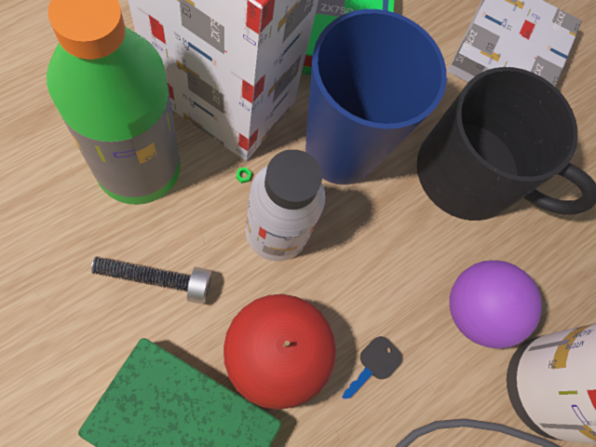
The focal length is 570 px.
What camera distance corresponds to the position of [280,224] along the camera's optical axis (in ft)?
1.059

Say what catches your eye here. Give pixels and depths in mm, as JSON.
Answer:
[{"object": "ball", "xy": [495, 304], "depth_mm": 346}, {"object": "bottle", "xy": [114, 100], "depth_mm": 275}]

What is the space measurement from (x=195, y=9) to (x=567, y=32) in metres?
0.313

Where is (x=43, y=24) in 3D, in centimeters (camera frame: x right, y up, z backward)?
(-18.9, 14.7, -42.5)

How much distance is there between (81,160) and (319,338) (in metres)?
0.208

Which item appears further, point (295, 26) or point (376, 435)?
point (376, 435)

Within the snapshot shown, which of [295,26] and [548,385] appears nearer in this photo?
[295,26]

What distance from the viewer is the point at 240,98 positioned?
0.336m

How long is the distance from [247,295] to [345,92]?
0.154m

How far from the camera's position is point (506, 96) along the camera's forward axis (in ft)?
1.306

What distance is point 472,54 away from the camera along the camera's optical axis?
43.3 centimetres

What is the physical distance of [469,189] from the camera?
377 mm

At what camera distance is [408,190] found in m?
0.421

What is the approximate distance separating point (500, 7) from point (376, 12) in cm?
17.2

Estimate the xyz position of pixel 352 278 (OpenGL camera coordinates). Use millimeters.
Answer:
(38, -38, -395)

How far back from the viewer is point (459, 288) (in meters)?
0.365

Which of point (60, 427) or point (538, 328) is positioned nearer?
point (60, 427)

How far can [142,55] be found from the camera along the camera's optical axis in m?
0.278
